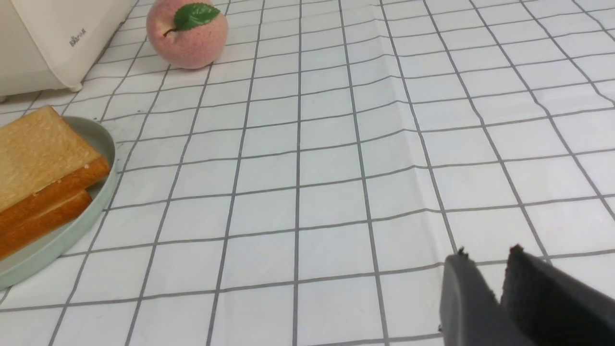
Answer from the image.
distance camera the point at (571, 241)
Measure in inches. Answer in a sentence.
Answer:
The point at (571, 241) sits 9.8 in from the camera.
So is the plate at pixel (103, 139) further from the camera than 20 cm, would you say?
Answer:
yes
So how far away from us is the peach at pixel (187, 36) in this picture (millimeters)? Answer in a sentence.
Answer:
The peach at pixel (187, 36) has a depth from the camera of 417 mm.
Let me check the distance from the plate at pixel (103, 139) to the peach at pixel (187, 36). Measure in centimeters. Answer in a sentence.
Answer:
distance from the plate at pixel (103, 139) to the peach at pixel (187, 36) is roughly 12.6 cm
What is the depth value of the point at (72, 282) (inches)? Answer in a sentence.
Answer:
The point at (72, 282) sits 11.2 in from the camera.
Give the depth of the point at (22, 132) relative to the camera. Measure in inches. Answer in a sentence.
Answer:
The camera sees the point at (22, 132) at a depth of 13.9 in.
